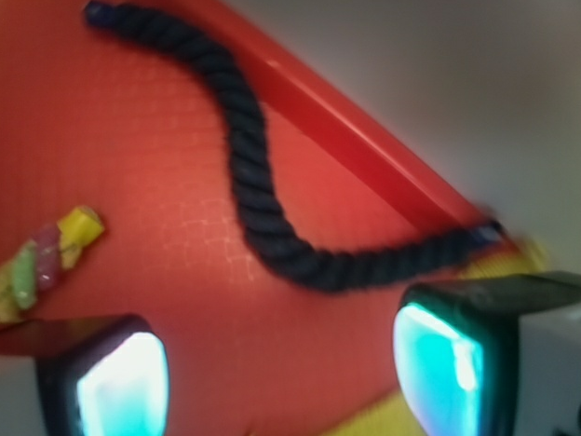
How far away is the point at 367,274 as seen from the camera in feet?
0.398

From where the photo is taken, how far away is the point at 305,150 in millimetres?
134

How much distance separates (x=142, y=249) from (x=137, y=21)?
9.6cm

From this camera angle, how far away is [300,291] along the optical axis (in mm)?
125

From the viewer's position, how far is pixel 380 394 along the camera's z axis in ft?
0.409

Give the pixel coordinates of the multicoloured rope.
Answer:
[43, 262]

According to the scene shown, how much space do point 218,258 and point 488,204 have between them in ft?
0.376

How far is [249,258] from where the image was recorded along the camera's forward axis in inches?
4.85

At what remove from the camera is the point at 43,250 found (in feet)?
0.316

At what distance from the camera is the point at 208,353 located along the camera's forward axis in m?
0.114

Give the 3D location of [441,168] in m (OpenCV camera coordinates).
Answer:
(0.064, -0.021, 0.130)

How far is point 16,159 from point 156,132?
0.057 meters

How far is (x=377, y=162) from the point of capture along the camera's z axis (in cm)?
12.9

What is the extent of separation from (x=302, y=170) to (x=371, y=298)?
62mm

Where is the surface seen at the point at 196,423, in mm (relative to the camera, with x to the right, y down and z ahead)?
(-35, 77, 109)
